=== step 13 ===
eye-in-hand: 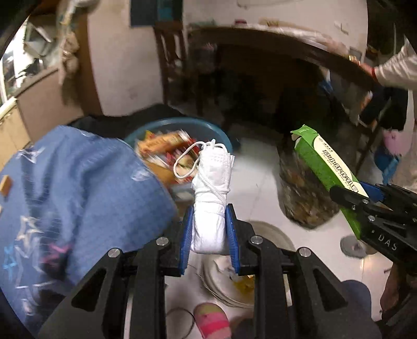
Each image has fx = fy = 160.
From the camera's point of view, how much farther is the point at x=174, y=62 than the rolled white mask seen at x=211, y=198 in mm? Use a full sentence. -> Measured from the camera, the point at x=174, y=62 sits behind the rolled white mask seen at x=211, y=198 by 1140 mm.
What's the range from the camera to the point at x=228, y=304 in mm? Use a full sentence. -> From where the picture was taken, the point at x=228, y=304 is about 300 mm away.
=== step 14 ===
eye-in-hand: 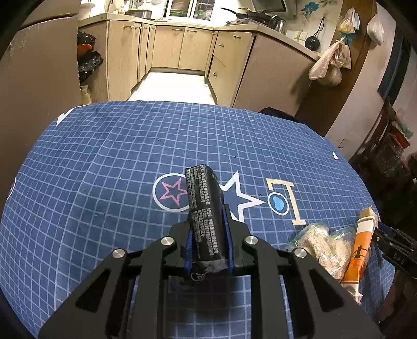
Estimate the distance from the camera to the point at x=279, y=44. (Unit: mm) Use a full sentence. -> The depth of the point at x=279, y=44 is 635 mm.
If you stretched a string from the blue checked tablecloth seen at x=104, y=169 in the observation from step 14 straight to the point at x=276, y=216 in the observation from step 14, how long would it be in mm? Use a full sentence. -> The direct distance between the blue checked tablecloth seen at x=104, y=169 in the observation from step 14 and the point at x=276, y=216 in the observation from step 14 works out to 182 mm.
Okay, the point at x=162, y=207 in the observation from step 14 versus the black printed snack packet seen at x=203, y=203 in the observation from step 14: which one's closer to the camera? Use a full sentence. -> Of the point at x=162, y=207 in the observation from step 14 and the black printed snack packet seen at x=203, y=203 in the observation from step 14, the shallower in depth is the black printed snack packet seen at x=203, y=203 in the observation from step 14.
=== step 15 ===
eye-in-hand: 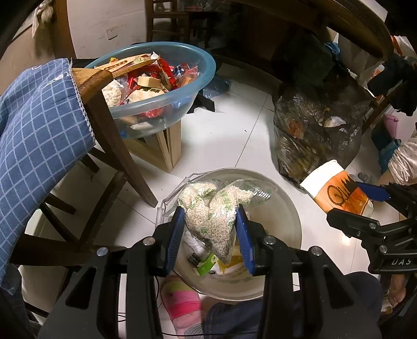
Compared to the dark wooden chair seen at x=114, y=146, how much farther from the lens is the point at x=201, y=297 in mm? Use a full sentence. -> Seen from the camera, the point at x=201, y=297 lies further off than the dark wooden chair seen at x=114, y=146 by about 187 mm.
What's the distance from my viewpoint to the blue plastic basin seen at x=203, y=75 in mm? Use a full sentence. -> Along the camera's viewing axis, the blue plastic basin seen at x=203, y=75 is 254 mm out.
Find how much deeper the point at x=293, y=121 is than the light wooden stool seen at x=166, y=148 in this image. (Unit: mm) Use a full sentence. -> The point at x=293, y=121 is farther from the camera than the light wooden stool seen at x=166, y=148 by 105 mm.
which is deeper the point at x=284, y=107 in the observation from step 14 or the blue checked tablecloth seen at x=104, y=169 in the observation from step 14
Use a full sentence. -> Between the point at x=284, y=107 in the observation from step 14 and the blue checked tablecloth seen at x=104, y=169 in the observation from step 14, the more distant from the lens is the point at x=284, y=107 in the observation from step 14.
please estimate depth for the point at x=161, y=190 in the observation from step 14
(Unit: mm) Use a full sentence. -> The camera depth at the point at x=161, y=190 in the observation from step 14 is 140 mm.
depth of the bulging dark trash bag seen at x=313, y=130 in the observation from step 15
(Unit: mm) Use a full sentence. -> The distance from the camera to the bulging dark trash bag seen at x=313, y=130 in the observation from step 15 is 428 mm.
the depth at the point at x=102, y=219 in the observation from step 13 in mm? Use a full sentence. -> From where the picture was taken, the point at x=102, y=219 in the observation from step 13 is about 192 mm away.
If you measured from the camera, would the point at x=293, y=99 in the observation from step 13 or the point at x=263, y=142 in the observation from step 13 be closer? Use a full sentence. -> Between the point at x=293, y=99 in the observation from step 13 and the point at x=263, y=142 in the observation from step 13, the lens is nearest to the point at x=293, y=99 in the observation from step 13.
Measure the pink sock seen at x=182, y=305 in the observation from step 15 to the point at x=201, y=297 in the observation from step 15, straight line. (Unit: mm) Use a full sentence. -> The estimated distance from the point at x=201, y=297 in the observation from step 15 to the pink sock seen at x=182, y=305 in the observation from step 15 is 99 mm.
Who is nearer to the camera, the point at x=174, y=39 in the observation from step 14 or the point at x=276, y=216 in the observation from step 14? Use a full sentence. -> Between the point at x=174, y=39 in the observation from step 14 and the point at x=276, y=216 in the observation from step 14, the lens is nearest to the point at x=276, y=216 in the observation from step 14.
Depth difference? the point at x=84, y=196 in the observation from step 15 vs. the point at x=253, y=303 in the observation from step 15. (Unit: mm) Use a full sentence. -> From the camera, the point at x=84, y=196 in the observation from step 15 is more distant than the point at x=253, y=303 in the observation from step 15 by 215 mm.
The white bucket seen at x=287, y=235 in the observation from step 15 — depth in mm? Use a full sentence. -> The white bucket seen at x=287, y=235 in the observation from step 15 appears at a camera distance of 295 mm.
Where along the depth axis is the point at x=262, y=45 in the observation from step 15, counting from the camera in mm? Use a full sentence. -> The distance between the lens and the point at x=262, y=45 in the observation from step 15 is 685 mm.
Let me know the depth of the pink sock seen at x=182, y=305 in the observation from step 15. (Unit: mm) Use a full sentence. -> The range from the camera to the pink sock seen at x=182, y=305 in the observation from step 15 is 310 mm.
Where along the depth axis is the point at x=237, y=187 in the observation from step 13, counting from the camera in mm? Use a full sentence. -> From where the picture was taken, the point at x=237, y=187 in the observation from step 13 is about 851 mm away.
